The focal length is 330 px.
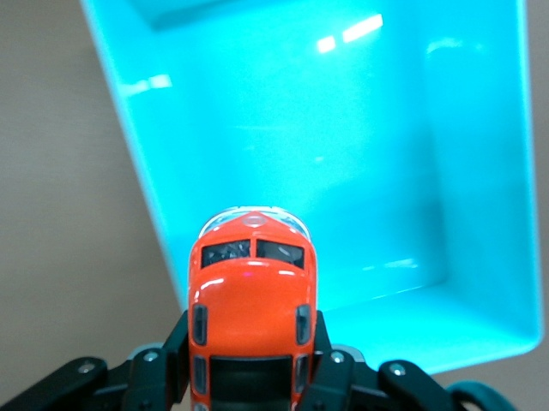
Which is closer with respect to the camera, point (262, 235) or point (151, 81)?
point (262, 235)

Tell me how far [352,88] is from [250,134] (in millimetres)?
100

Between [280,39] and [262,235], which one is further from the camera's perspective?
[280,39]

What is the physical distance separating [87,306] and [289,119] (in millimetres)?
268

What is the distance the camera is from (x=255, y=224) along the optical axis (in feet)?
0.43

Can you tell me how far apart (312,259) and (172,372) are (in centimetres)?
6.5

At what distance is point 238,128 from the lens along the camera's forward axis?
298mm

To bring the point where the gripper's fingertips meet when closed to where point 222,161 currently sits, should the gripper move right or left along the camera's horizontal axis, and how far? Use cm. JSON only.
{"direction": "left", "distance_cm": 3.8}

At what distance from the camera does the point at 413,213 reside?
323mm

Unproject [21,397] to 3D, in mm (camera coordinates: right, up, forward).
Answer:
(-73, -55, 95)

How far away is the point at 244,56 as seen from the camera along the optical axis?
0.28 meters

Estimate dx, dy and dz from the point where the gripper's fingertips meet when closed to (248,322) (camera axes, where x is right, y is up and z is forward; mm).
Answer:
(1, 21, -54)

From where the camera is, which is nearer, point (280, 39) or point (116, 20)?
point (116, 20)

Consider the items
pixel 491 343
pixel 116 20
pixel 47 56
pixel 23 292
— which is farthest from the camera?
pixel 23 292

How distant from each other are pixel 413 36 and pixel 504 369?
1.203ft

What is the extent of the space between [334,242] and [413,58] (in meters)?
0.18

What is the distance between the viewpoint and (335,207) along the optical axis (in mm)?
318

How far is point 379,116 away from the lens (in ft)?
0.99

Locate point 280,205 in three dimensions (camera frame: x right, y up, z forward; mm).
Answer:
(4, 2, 314)

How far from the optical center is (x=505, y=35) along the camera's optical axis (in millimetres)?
207

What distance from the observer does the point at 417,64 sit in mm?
290

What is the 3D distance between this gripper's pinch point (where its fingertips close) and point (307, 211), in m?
0.17

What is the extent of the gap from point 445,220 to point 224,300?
0.27m

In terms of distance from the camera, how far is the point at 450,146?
0.28 m

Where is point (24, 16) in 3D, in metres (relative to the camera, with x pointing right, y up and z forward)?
(-0.206, 0.156, 0.270)

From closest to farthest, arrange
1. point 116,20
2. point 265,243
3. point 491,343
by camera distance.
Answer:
point 265,243 < point 116,20 < point 491,343

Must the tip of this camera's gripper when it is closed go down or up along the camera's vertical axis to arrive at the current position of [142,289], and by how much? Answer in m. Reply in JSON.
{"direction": "down", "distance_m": 0.022}
